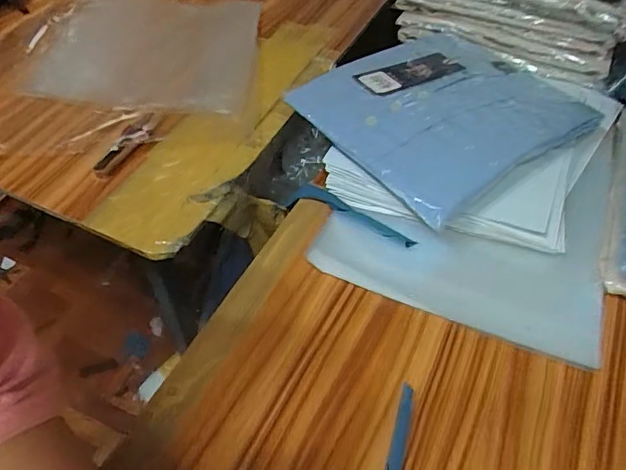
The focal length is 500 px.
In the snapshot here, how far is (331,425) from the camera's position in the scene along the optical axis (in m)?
0.331

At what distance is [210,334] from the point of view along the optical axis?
372mm

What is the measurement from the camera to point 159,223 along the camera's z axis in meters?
0.438

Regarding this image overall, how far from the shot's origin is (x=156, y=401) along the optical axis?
0.336 m

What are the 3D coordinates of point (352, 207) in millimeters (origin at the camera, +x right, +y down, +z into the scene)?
(37, -25, 455)

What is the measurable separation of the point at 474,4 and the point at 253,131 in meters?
0.310

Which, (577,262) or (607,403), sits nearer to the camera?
(607,403)

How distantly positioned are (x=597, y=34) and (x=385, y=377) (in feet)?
1.539

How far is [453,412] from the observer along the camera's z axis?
338 mm

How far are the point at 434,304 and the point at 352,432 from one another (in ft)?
0.409

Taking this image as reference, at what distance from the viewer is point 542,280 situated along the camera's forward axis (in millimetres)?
410

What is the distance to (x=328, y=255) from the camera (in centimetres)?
41.2

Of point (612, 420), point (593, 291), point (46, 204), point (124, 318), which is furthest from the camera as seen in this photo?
point (124, 318)

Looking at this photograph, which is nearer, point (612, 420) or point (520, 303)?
point (612, 420)

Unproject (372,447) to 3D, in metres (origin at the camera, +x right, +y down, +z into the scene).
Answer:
(0.039, 0.137, 0.321)

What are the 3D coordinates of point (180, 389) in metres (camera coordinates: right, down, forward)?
(-0.092, 0.107, 0.346)

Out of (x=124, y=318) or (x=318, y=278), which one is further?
(x=124, y=318)

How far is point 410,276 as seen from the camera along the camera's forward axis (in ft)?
1.336

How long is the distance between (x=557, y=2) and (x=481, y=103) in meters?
0.175

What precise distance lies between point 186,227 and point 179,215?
0.72 inches

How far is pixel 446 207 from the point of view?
429 millimetres

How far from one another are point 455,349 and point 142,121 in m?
0.383

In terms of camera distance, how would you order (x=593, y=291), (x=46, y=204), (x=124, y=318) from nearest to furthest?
(x=593, y=291), (x=46, y=204), (x=124, y=318)
